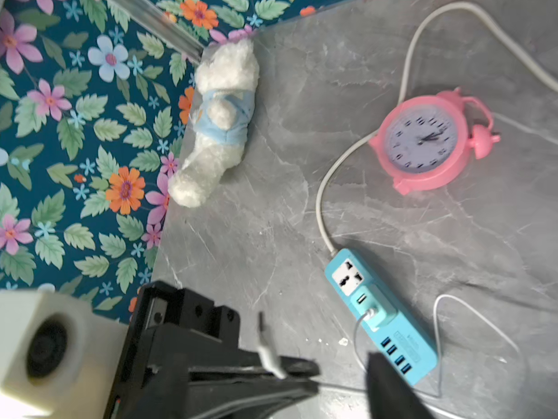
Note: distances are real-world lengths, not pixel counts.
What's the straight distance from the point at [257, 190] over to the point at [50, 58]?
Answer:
457 mm.
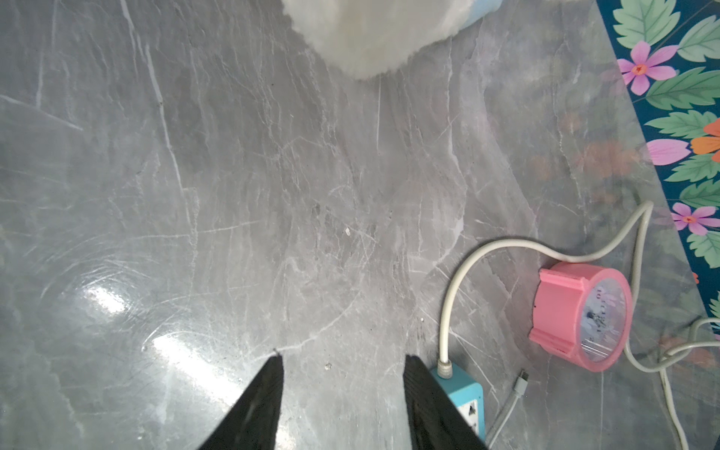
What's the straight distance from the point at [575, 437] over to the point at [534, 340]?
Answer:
170 mm.
